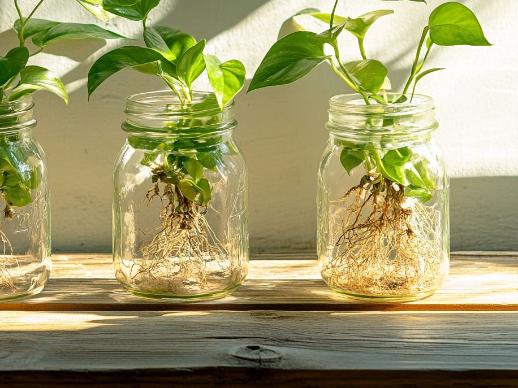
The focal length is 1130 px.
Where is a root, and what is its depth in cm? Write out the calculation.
Pixel: (179, 246)
Opposite edges: (160, 168), (186, 293)
Apparent size = sqrt((186 - 160)**2 + (293 - 168)**2) = 128 px
True size ~ 8.1 cm
Distance from the camera = focal length * true size / apparent size = 1130 * 8.1 / 128 = 71.5 cm
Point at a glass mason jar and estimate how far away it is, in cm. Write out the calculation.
Pixel: (382, 200)
Opposite edges: (386, 300), (388, 94)
Apparent size = sqrt((388 - 386)**2 + (300 - 94)**2) = 206 px
True size ~ 12.9 cm
Distance from the camera = focal length * true size / apparent size = 1130 * 12.9 / 206 = 70.8 cm
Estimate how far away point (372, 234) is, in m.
0.700
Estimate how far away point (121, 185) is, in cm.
72.2
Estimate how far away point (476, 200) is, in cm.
80.0
